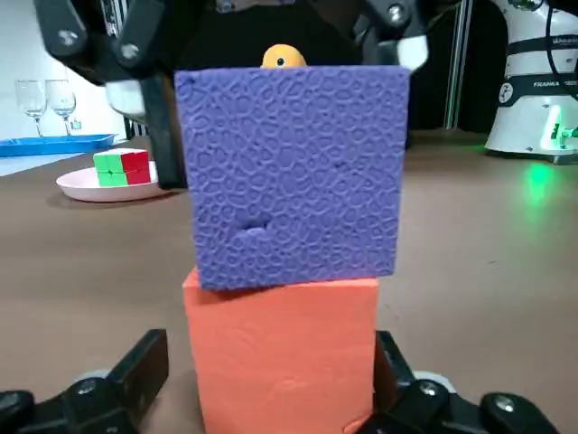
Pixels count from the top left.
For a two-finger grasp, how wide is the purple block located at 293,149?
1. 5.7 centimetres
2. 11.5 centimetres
1
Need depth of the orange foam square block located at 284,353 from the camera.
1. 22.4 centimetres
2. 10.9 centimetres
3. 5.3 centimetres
2
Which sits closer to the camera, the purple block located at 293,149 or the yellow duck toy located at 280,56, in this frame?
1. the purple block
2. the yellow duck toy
1
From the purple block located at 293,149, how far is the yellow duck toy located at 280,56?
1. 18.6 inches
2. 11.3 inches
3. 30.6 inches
3
